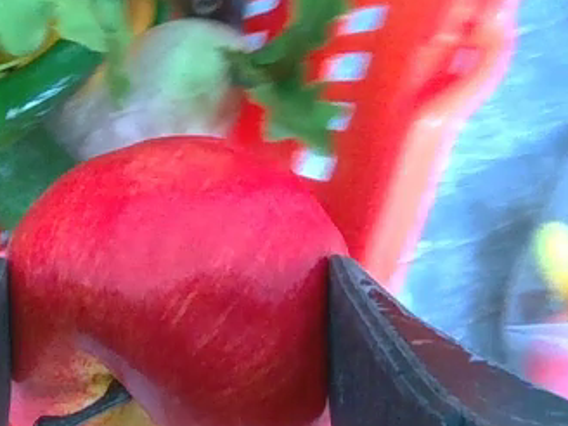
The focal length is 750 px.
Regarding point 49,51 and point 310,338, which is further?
point 49,51

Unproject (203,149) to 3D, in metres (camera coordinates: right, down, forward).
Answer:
(-0.016, -0.012, 0.143)

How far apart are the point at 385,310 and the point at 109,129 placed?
204 mm

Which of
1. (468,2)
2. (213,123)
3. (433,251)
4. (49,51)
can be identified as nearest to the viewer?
(468,2)

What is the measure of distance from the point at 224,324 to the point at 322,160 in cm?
10.8

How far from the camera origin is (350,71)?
22.5cm

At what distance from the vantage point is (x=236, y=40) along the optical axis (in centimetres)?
27.3

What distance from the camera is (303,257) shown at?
13.4cm

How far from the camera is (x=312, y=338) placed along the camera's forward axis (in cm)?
13.2

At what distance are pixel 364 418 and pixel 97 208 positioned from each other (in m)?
0.06

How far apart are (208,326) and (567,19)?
428 millimetres

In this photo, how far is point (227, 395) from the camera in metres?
0.12

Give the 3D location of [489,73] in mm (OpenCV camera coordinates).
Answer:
(51, -36, 196)

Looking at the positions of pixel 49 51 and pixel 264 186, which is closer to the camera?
pixel 264 186

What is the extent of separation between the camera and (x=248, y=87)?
0.855ft

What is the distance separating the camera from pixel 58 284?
12.5 cm

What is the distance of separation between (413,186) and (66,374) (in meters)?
0.10

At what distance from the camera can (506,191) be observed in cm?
48.0

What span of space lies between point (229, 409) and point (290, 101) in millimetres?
138

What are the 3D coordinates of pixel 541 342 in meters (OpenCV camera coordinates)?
(0.154, 0.078, 0.483)

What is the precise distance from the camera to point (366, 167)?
0.20 m

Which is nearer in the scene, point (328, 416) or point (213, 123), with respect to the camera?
point (328, 416)

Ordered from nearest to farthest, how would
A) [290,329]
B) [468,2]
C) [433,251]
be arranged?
[290,329] → [468,2] → [433,251]
